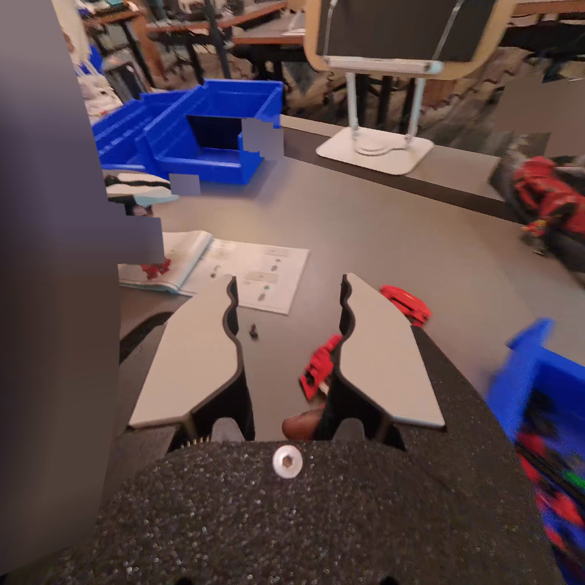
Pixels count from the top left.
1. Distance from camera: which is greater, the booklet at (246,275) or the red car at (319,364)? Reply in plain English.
Given the booklet at (246,275) and the red car at (319,364), the farther one from the lens is the booklet.
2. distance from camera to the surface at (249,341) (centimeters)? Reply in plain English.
The surface at (249,341) sits 32.3 cm from the camera.
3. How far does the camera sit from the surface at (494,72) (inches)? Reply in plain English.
The camera sees the surface at (494,72) at a depth of 100.1 in.
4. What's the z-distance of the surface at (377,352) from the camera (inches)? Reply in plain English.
Seen from the camera, the surface at (377,352) lies at a depth of 3.2 in.
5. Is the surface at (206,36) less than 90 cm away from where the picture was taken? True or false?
false
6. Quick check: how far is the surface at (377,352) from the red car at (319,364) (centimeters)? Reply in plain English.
The real-world distance between the surface at (377,352) and the red car at (319,364) is approximately 19.9 cm.
